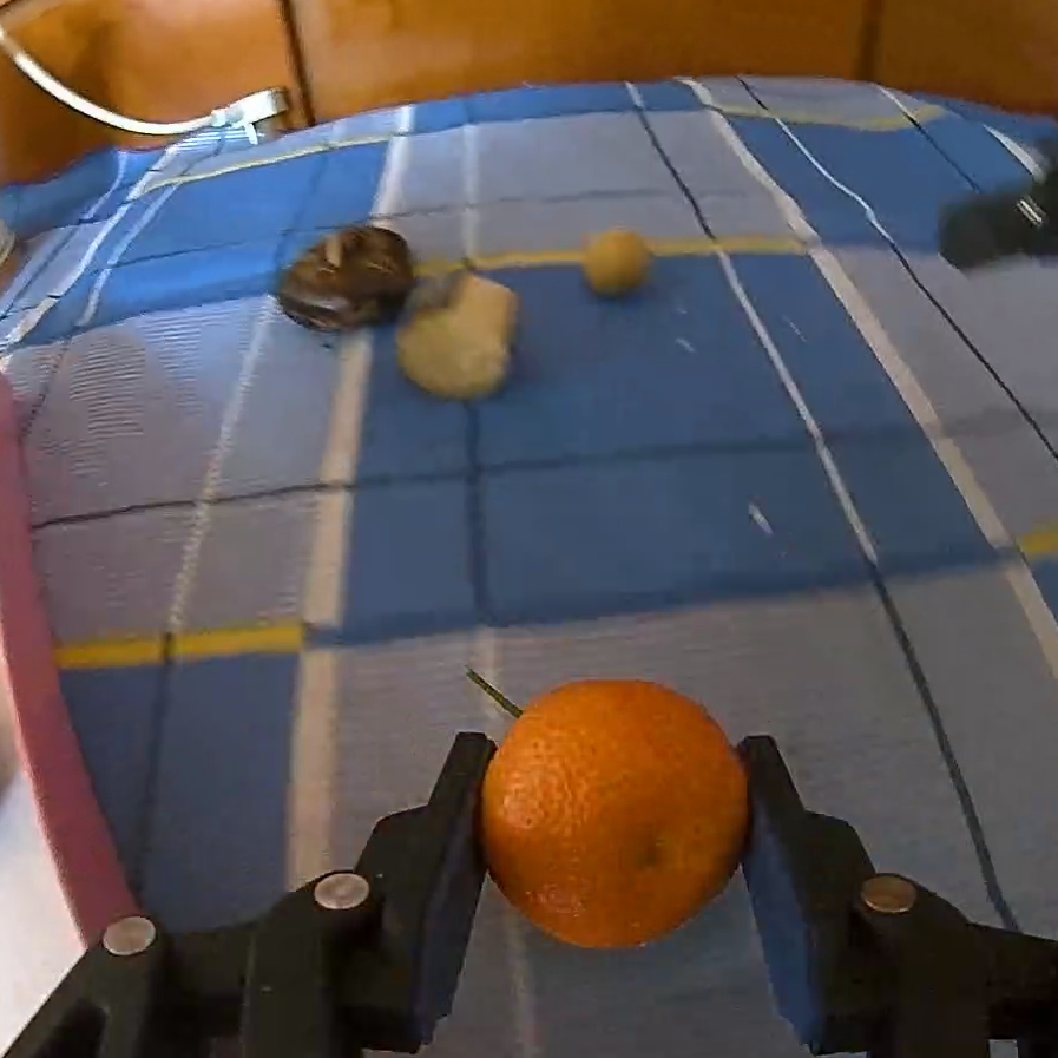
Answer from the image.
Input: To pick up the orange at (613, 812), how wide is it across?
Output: The breadth of the orange at (613, 812) is about 37 mm.
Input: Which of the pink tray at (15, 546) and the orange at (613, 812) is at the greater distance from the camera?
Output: In this photo, of the pink tray at (15, 546) and the orange at (613, 812), the more distant one is the pink tray.
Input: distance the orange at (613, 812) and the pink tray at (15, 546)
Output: The distance separating the orange at (613, 812) and the pink tray at (15, 546) is roughly 177 mm.
